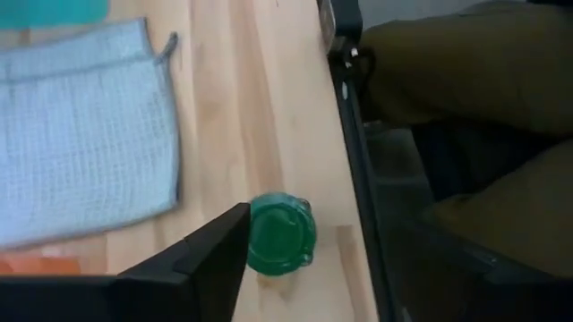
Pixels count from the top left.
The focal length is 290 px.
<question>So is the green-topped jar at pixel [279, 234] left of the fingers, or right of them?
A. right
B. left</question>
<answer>B</answer>
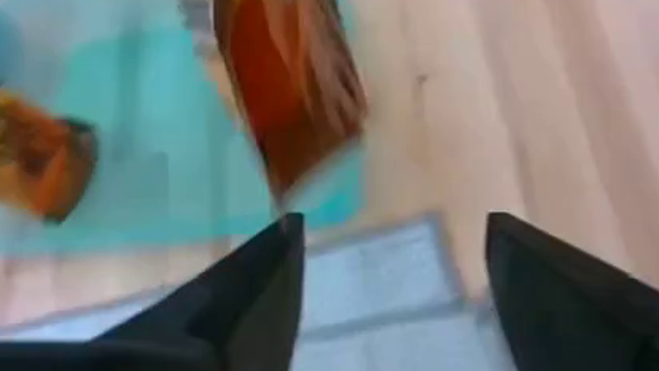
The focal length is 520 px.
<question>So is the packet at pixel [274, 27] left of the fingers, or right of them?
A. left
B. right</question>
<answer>A</answer>
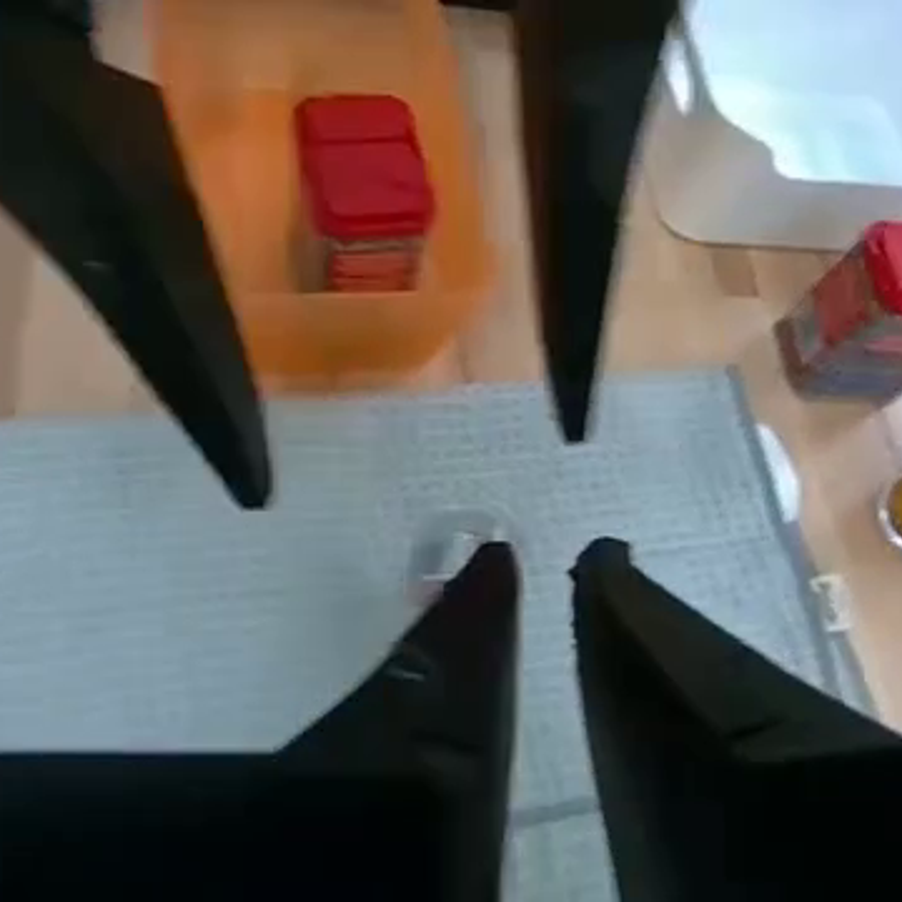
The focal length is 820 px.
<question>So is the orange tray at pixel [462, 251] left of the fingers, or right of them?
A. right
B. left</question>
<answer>B</answer>
